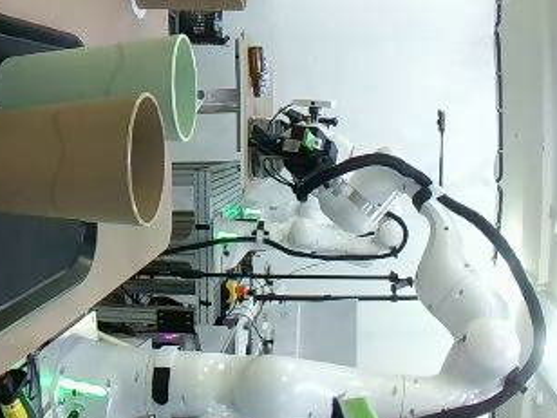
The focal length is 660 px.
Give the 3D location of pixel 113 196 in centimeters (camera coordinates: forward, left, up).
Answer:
(37.4, 9.6, 0.7)

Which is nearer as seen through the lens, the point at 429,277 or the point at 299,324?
the point at 429,277

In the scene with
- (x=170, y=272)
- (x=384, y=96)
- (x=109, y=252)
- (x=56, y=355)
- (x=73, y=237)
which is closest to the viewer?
(x=73, y=237)

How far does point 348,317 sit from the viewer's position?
2.575m

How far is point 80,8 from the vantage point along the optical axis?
0.691 m

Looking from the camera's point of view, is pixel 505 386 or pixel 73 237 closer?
pixel 73 237

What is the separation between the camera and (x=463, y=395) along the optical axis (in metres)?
0.901

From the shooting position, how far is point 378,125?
2.990 metres

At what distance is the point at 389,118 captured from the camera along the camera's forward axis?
9.795 ft

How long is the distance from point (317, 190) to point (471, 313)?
1.080 ft

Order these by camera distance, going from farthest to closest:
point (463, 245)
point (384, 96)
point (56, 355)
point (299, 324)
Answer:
point (384, 96) > point (299, 324) > point (463, 245) > point (56, 355)

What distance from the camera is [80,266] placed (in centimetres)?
68.0

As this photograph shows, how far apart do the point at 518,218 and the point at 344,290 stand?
5.490ft

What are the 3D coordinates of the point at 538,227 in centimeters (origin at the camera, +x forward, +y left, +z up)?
(387.7, -161.9, -11.9)

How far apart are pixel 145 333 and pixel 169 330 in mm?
82

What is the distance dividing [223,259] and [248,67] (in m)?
0.665

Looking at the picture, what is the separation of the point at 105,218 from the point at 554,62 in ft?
12.798

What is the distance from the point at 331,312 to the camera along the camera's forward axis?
8.482 feet

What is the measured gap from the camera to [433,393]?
0.905 m

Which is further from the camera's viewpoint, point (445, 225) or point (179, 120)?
point (445, 225)

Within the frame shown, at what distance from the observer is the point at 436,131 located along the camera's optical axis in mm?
2994

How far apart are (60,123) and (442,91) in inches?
109.66

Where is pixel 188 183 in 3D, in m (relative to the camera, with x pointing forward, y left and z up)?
(2.203, 0.300, 0.085)
